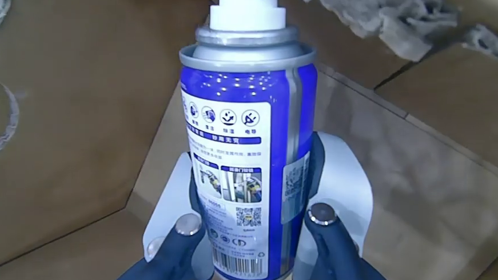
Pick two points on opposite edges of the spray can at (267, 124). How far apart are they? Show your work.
Actual size ≈ 4.0 cm
Edges: (187, 127), (312, 123)
Apparent size = √((312 - 187)² + (127 - 123)²) = 125 px
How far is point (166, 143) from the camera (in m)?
0.256
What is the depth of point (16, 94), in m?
0.132
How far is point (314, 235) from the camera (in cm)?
7.8
